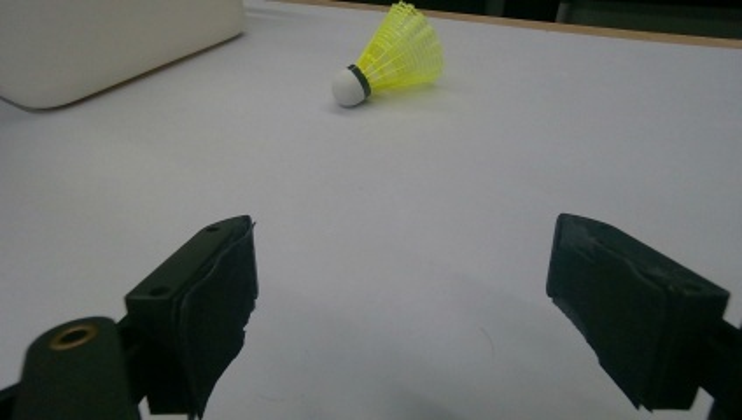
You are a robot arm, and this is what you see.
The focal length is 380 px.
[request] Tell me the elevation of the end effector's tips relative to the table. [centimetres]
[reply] 5.5 cm
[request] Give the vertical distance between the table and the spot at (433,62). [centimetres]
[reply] 2.5 cm
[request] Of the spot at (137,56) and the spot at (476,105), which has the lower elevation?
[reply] the spot at (476,105)
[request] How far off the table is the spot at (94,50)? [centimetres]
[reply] 3.7 cm
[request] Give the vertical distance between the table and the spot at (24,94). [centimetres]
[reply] 1.8 cm
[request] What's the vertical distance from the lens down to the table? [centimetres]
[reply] 13.5 cm
